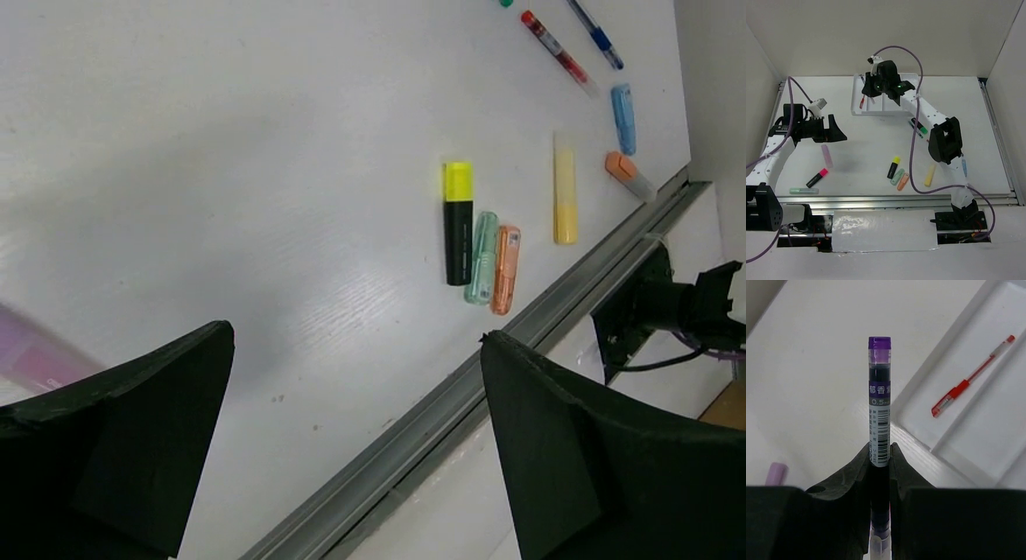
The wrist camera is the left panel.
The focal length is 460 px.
Operator: Which is more near to the fingers, the yellow-capped highlighter at (458, 222) or the red pen at (554, 47)?
Robot: The yellow-capped highlighter
